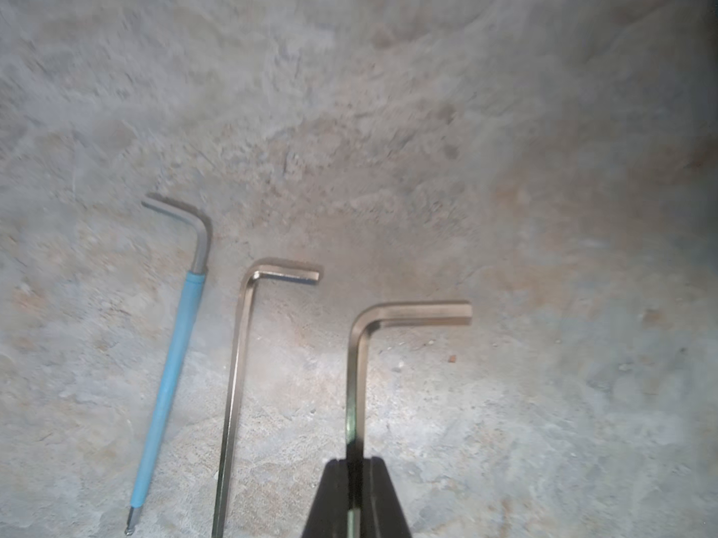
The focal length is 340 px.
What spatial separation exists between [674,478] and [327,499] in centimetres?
18.3

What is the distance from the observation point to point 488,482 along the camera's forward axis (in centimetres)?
16.0

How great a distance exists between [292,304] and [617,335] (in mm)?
140

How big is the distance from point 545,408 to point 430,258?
0.276ft

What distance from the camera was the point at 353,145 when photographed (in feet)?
0.436

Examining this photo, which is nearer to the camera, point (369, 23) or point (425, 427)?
point (369, 23)

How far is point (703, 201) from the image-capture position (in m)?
0.138

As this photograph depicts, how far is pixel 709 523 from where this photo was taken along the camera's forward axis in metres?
0.165

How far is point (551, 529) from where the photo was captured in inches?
6.50

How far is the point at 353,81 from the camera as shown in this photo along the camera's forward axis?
12.9 centimetres

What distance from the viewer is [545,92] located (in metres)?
0.130

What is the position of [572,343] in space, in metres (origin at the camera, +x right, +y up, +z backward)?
(0.092, -0.030, -0.148)

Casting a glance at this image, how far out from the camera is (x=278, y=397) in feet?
0.495

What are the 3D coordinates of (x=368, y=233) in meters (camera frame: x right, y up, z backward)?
(0.004, 0.013, -0.139)

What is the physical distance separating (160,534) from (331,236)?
15.9cm

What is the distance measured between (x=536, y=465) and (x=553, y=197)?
11.5cm

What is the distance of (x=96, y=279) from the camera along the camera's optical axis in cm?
14.1

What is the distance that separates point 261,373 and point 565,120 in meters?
0.156

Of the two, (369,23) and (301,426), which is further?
(301,426)

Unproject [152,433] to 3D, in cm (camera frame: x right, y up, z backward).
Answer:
(-9.3, -6.9, -15.1)
